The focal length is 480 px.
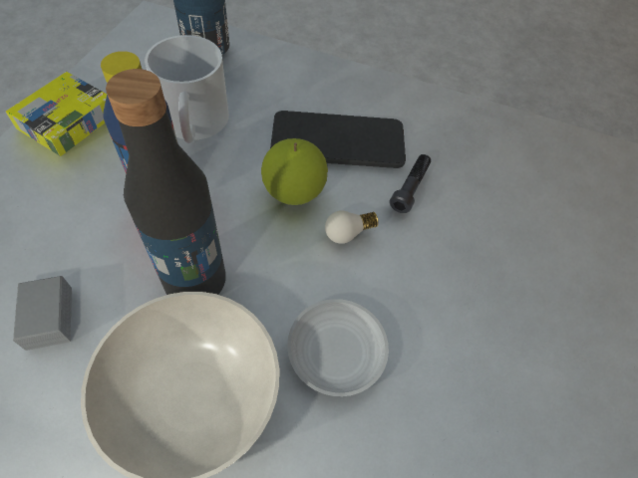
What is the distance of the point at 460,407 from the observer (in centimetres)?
41.8

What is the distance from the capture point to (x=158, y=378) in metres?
0.410

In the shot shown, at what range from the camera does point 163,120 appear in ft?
0.958

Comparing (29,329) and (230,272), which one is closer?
(29,329)

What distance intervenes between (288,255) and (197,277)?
0.107m

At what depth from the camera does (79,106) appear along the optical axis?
54.6 cm

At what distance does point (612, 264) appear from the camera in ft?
1.671

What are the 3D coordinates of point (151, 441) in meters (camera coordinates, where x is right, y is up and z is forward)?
(-0.131, -0.159, 0.379)

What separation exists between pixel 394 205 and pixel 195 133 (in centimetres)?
24.2

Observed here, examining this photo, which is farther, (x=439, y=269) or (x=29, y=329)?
(x=439, y=269)

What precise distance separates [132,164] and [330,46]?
1.967 metres

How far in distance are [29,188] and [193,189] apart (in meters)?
0.282

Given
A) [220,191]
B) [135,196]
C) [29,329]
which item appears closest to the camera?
[135,196]

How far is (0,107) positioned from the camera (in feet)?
5.863

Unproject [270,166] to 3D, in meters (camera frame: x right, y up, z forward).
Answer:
(-0.048, 0.072, 0.482)

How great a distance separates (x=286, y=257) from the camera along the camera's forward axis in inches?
19.24

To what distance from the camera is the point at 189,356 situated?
423 mm

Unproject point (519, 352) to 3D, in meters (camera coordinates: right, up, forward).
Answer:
(0.186, -0.105, 0.449)

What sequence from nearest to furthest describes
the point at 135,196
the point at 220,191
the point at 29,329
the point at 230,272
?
the point at 135,196
the point at 29,329
the point at 230,272
the point at 220,191

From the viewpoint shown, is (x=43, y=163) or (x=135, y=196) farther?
(x=43, y=163)

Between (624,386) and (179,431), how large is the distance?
391 mm

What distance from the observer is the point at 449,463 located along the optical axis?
0.393 metres

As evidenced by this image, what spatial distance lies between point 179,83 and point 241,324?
26.1 cm
